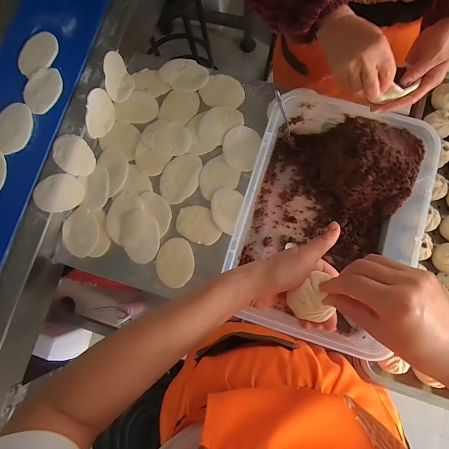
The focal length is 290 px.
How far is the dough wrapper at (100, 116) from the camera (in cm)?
59.7
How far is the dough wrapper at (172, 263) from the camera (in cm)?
56.7
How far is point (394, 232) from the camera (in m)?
0.458
